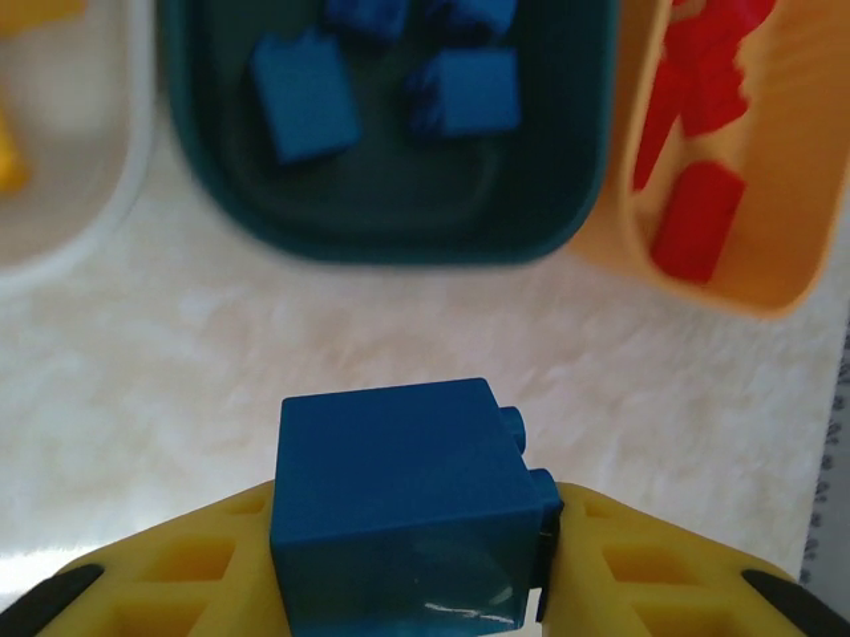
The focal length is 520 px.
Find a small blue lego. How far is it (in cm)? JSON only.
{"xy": [465, 93], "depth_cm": 21.8}
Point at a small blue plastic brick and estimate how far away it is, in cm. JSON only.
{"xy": [412, 516], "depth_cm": 6.8}
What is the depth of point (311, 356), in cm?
24.2
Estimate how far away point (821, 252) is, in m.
0.29
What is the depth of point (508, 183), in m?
0.26
